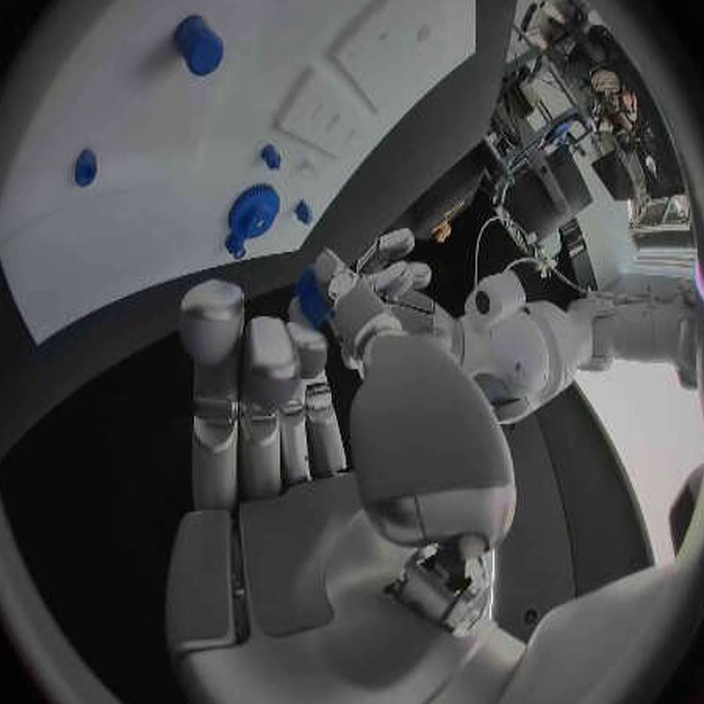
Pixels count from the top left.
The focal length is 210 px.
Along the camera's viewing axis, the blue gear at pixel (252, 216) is 18.5 centimeters out.
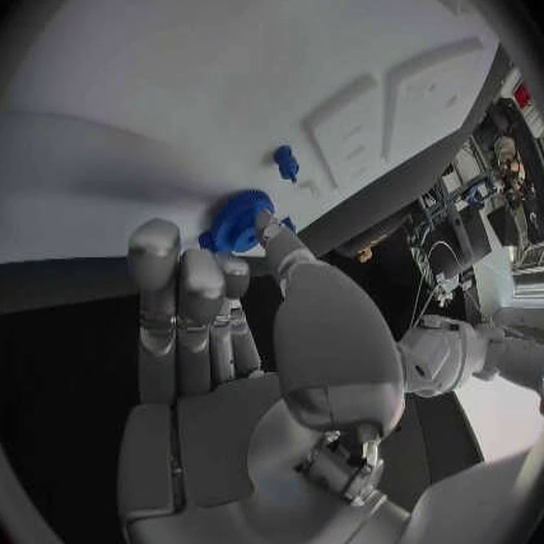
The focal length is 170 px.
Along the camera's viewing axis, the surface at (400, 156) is 16.2 centimeters out.
